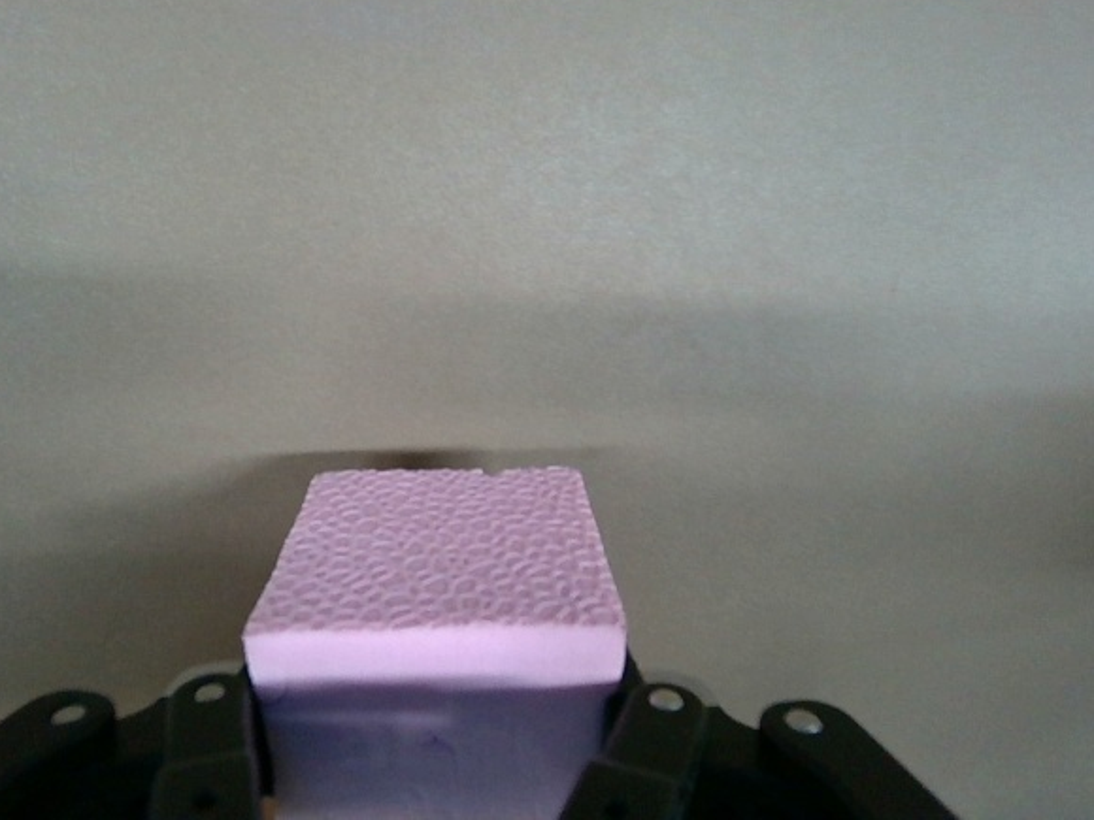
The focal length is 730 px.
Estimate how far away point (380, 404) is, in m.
0.194
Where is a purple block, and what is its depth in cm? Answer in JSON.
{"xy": [434, 636], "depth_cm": 11.4}
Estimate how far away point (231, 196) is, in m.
0.176
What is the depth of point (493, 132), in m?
0.190
